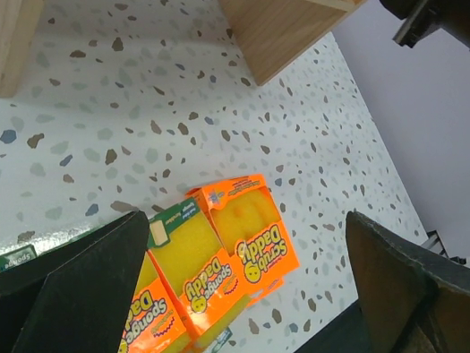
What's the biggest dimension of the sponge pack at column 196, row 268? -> approx. 0.125m
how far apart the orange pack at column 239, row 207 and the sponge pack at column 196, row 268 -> approx. 0.117m
